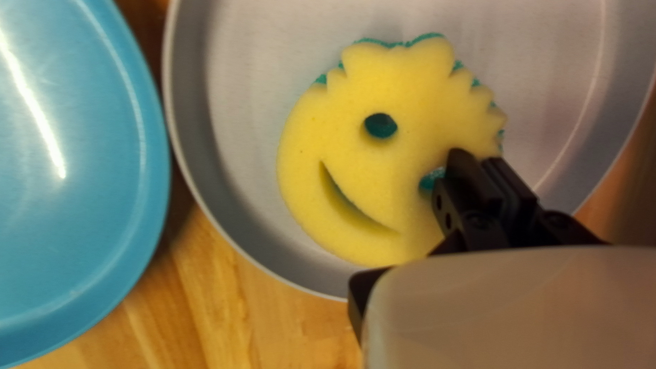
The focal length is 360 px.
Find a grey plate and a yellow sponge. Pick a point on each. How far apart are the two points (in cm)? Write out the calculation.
Grey plate: pixel (561, 53), depth ≈ 20.3 cm
Yellow sponge: pixel (377, 123), depth ≈ 16.3 cm
Difference in the image plane ≈ 11.8 cm
Depth difference = 20.3 − 16.3 = 4.0 cm
Straight-line distance = √(difference in the image plane² + depth difference²) = √(11.8² + 4.0²) = 12.5 cm
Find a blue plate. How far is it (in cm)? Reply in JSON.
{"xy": [85, 163], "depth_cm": 17.7}
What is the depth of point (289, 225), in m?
0.213
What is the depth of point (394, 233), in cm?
16.7
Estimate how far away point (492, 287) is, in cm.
7.1
